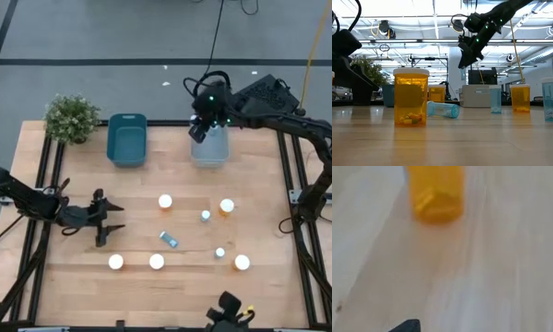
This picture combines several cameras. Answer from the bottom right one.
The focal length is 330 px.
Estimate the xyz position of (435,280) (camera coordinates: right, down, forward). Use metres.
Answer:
(-0.004, 0.019, 0.195)

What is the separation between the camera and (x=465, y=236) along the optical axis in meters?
0.222

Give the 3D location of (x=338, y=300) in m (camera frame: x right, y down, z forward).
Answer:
(-0.058, 0.030, 0.191)

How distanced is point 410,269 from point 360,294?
33mm

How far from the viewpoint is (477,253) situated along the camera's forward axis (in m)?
0.209

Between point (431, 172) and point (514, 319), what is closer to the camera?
point (514, 319)

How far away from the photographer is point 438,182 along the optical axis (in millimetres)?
212

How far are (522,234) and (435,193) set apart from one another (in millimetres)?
63

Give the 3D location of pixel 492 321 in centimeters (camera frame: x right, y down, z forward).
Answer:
(2.6, 3.8, 17.0)

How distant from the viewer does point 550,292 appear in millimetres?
180

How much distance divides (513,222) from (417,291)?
0.282 ft

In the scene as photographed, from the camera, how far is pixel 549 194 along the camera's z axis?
0.248 m

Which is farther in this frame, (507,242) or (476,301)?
(507,242)

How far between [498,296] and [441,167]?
0.085m

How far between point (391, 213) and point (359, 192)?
4.2 cm

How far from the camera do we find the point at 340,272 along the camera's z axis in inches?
8.18

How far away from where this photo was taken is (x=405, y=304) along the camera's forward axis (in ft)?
0.603

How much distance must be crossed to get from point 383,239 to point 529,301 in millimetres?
106

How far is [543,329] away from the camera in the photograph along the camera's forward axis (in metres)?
0.163

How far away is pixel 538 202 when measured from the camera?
0.796 ft
